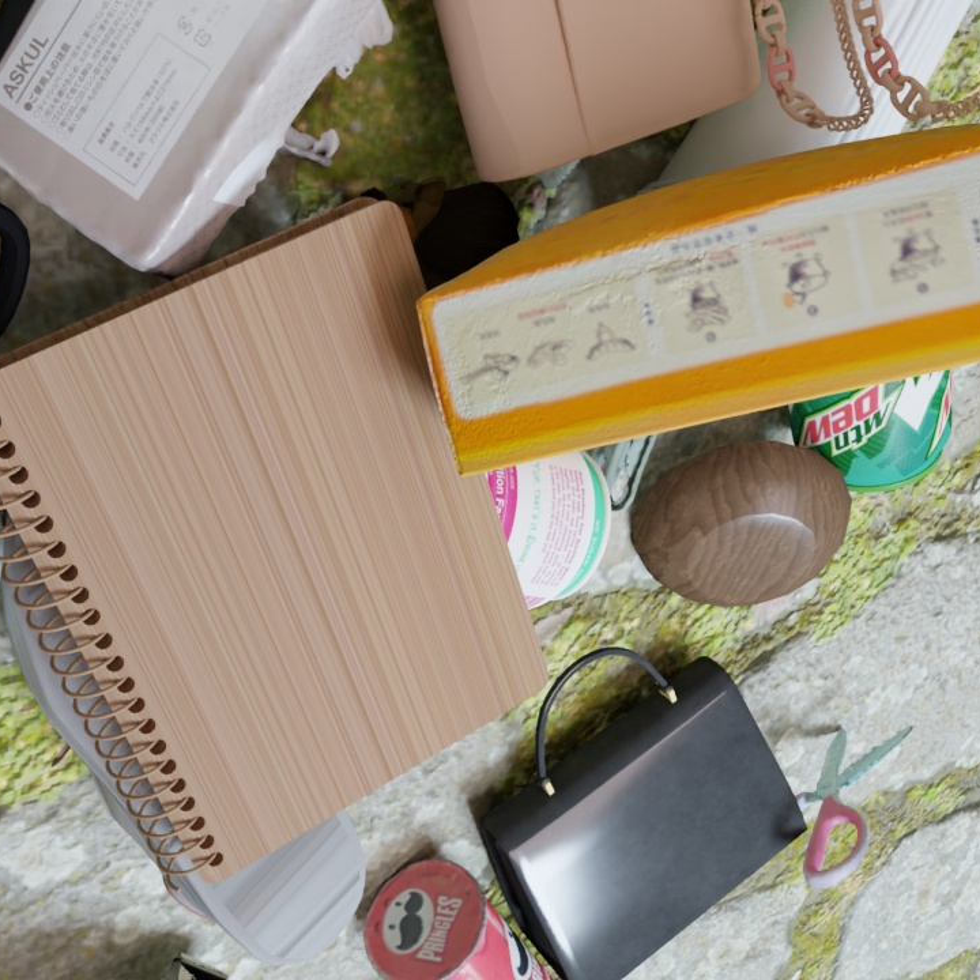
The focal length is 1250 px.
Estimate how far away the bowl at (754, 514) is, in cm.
66.6
